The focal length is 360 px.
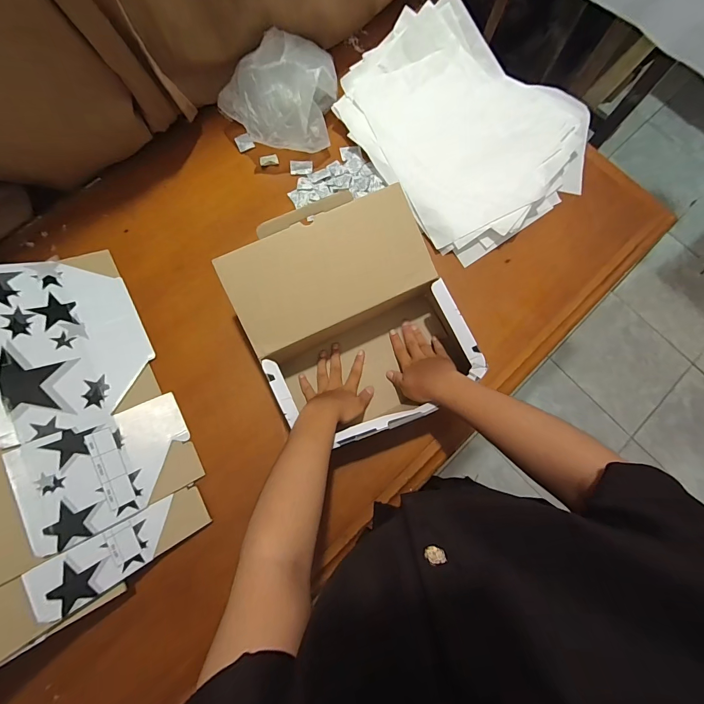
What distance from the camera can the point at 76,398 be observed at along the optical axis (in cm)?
53.4

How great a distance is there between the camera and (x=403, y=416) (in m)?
0.492

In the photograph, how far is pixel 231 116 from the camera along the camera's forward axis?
1.947ft

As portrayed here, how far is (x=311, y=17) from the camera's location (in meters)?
0.584

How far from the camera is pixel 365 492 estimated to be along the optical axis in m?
0.568

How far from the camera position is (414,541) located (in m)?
0.264

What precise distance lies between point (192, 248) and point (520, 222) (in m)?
0.576

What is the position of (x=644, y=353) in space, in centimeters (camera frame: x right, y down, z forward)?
(111.8, 0.0, 134.1)

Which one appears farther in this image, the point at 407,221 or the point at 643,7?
the point at 643,7

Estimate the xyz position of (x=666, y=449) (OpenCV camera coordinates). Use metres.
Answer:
(1.131, 0.342, 1.281)

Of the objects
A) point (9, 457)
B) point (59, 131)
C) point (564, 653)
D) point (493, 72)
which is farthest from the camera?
point (493, 72)

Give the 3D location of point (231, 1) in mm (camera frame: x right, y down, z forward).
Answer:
(-179, -522, 503)

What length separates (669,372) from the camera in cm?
133.0

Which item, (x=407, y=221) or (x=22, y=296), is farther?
(x=22, y=296)

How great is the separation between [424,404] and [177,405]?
38.4 cm

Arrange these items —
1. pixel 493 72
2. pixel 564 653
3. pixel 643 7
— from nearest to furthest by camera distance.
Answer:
pixel 564 653 → pixel 493 72 → pixel 643 7

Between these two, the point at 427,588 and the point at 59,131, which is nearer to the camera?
the point at 427,588

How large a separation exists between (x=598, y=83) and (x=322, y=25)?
1292 millimetres

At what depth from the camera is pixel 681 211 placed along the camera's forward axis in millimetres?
1460

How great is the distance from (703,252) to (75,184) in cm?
212.5

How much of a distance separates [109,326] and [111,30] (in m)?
0.402

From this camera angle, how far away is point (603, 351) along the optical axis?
4.437ft

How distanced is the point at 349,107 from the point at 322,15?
0.156 m
